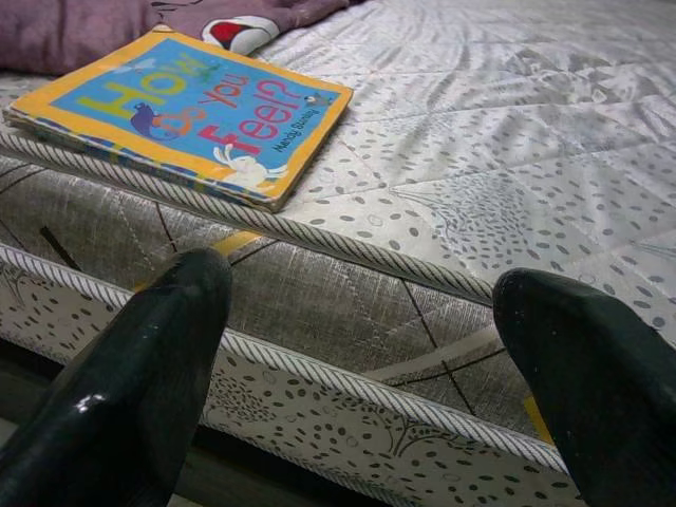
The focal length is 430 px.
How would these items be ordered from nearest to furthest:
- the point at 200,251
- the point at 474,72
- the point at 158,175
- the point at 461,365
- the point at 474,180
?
the point at 200,251
the point at 461,365
the point at 158,175
the point at 474,180
the point at 474,72

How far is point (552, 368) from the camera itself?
0.254 ft

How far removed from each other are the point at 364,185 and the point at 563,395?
0.22m

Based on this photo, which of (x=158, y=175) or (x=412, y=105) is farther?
(x=412, y=105)

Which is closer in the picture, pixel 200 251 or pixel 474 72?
pixel 200 251

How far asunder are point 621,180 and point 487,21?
47.3cm

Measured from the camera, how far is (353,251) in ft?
0.76

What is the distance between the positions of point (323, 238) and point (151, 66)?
0.22m

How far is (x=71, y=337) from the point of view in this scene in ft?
1.03

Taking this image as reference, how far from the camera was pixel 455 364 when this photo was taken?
0.22 meters

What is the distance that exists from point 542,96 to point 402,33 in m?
0.22

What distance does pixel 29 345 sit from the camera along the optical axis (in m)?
0.35

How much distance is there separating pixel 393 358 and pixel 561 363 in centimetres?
16.3

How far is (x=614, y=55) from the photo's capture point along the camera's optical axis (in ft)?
2.07

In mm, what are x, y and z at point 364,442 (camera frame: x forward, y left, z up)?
(275, -15, -121)

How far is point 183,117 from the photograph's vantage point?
0.975ft

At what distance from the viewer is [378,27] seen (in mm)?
581

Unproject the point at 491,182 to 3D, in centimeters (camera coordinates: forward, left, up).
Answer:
(30.9, -10.8, 5.1)

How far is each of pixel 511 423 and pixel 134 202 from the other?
0.24 metres

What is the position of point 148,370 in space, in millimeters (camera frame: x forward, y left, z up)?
(59, 27, -16)

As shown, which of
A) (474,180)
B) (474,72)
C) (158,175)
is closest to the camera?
(158,175)

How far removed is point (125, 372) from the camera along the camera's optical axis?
5.7 cm

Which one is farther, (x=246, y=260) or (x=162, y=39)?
(x=162, y=39)
